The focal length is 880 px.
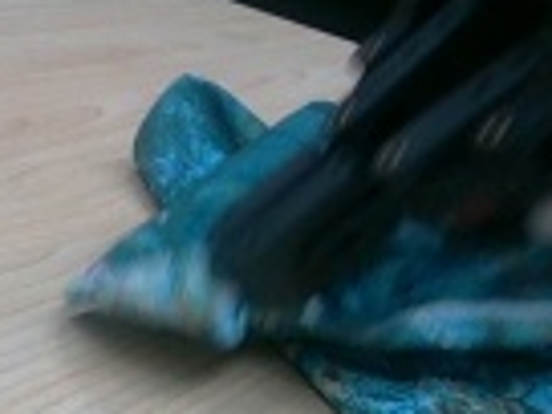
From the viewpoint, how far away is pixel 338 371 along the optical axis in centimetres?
23.8

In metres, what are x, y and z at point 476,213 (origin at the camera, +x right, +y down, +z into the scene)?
(0.041, 0.001, 0.202)

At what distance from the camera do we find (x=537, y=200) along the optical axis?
0.20 m

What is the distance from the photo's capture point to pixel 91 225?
0.29 m

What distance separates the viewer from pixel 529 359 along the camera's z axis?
0.25m

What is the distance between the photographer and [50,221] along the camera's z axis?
28.8 cm

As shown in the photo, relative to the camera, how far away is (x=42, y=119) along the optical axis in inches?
14.65

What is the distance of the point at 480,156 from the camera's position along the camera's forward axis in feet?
0.64

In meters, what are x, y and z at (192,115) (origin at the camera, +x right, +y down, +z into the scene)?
(-0.031, -0.034, 0.329)

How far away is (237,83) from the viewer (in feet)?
1.60

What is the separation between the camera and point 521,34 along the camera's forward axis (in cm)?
23.0

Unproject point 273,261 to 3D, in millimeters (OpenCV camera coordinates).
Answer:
(-1, 13, 211)

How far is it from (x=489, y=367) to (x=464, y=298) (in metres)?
0.02

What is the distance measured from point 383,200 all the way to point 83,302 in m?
0.08

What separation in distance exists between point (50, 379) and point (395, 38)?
123 millimetres

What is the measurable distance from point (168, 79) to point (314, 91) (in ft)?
0.28
